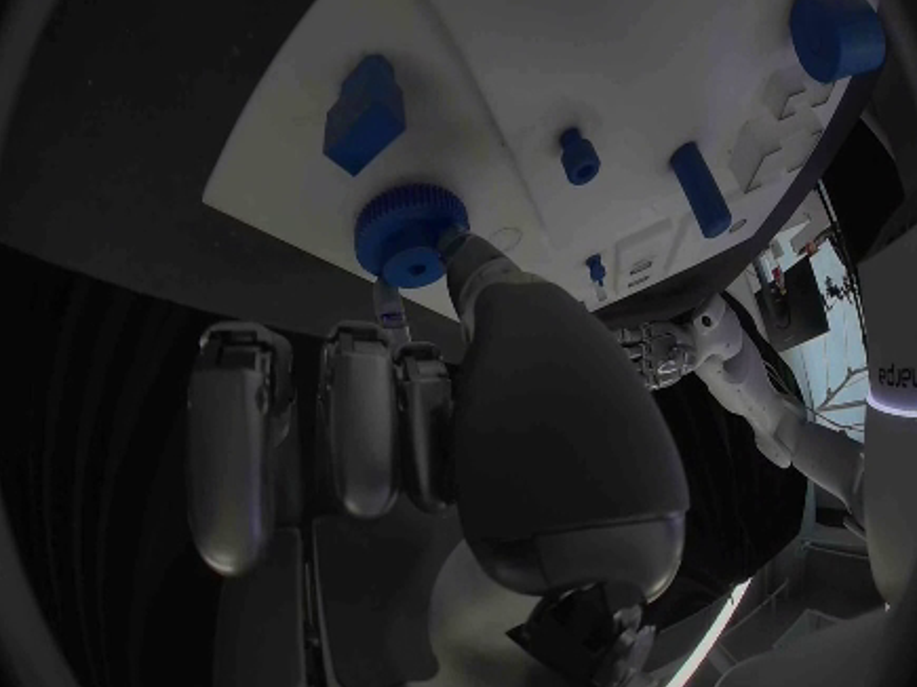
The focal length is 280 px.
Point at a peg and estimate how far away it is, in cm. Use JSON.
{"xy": [576, 154], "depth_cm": 9.1}
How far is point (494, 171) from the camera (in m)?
0.12
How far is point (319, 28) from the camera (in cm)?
6.0
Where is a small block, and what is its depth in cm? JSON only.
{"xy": [361, 112], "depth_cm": 6.4}
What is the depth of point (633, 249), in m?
0.21
